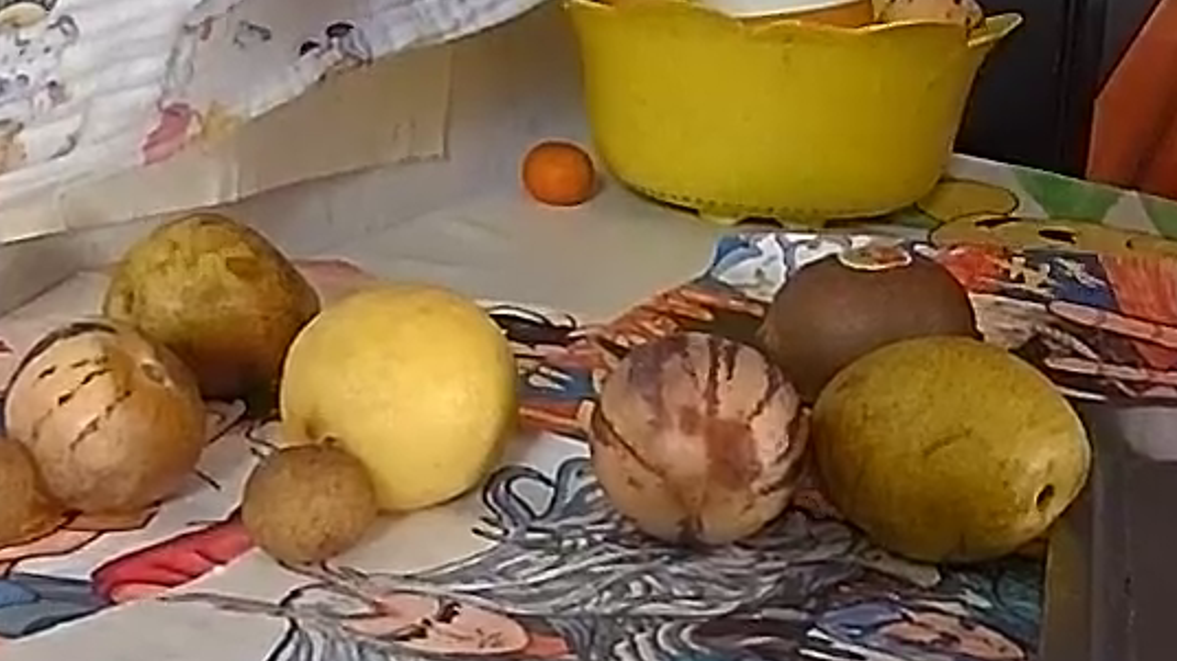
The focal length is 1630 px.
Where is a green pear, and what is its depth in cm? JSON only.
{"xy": [954, 449], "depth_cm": 36.7}
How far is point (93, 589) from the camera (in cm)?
33.8
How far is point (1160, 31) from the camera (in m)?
1.035
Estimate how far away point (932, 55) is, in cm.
68.8
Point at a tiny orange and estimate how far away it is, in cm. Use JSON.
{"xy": [558, 174], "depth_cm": 74.6}
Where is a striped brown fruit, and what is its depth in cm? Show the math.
Location: (697, 438)
Edges: (591, 439), (806, 439)
Span in the image = 806 - 591 = 215 px
Actual span ≈ 5.0 cm
Depth = focal length · actual span / span in the image = 1630 · 5.0 / 215 = 37.9 cm
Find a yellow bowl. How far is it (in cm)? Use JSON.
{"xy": [778, 104], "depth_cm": 68.9}
